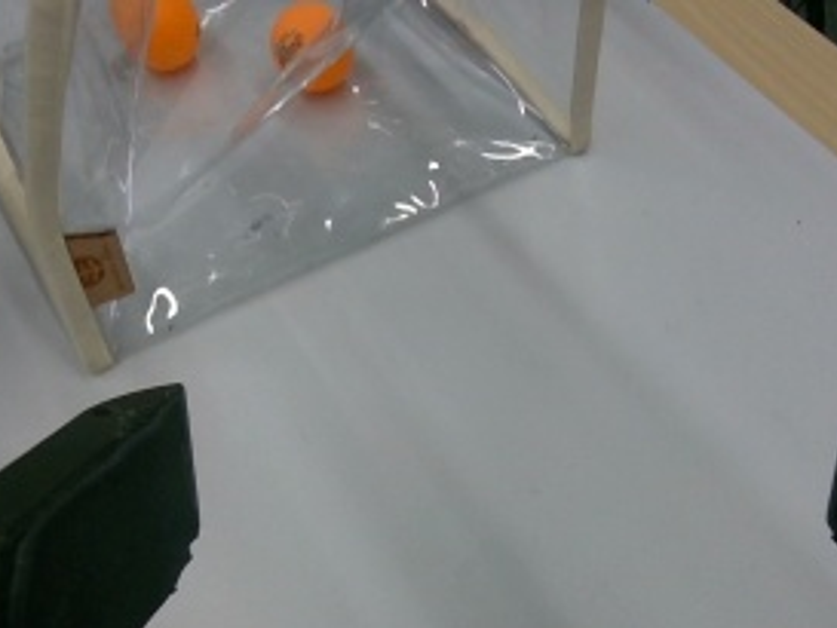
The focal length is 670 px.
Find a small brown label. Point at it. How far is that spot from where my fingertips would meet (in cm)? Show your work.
Where the fingertips would meet: at (508, 405), depth ≈ 11.2 cm
Small brown label: at (99, 268), depth ≈ 24.4 cm
Ahead = object depth - fingertip depth = 24.4 - 11.2 = 13.2 cm
Right of the fingertips ≈ -14.0 cm
Down from the fingertips ≈ -4.3 cm
Total distance = √(ahead² + right² + down²) = √(13.2² + (-14.0)² + (-4.3)²) = 19.7 cm
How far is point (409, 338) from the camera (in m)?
0.28
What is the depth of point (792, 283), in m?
0.30
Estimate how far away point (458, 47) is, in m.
0.36
